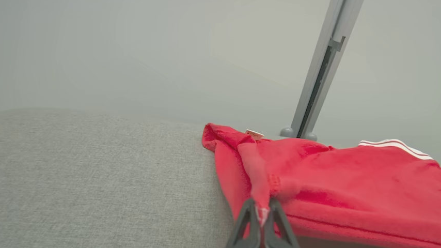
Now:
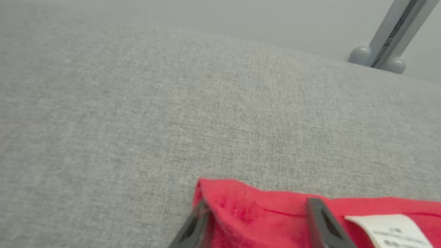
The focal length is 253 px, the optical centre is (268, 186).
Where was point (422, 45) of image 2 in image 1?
[326, 123]
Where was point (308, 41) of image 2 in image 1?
[252, 126]
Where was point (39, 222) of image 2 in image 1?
[133, 178]
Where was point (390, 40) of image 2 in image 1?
[305, 122]
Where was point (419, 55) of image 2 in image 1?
[326, 129]
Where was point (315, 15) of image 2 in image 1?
[254, 112]
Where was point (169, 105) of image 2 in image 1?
[174, 148]
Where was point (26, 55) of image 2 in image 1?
[110, 132]
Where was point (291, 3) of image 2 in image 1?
[238, 106]
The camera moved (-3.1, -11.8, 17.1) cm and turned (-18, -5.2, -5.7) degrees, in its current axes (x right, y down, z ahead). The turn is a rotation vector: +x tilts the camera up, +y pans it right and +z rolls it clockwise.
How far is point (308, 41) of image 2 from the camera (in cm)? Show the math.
Same point in image 1: (252, 126)
Lens distortion: small
Without the rotation = (252, 126) rotated by (18, 5.2, 5.7) degrees = (286, 32)
Parallax in x = 286 - 308 = -22 px
Pixels from centre = 286 - 268 = 18 px
Depth = (focal length * move right - pixels from centre * move ahead) / parallax = (253 * (-3.1) - 18 * 17.1) / (-22) = (-784.3 - 307.8) / (-22) = -1092.1 / (-22) = 49.6 cm
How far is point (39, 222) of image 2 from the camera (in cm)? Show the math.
Same point in image 1: (133, 178)
Lens distortion: too large to triangulate
Depth by eye ~ 8.7 cm
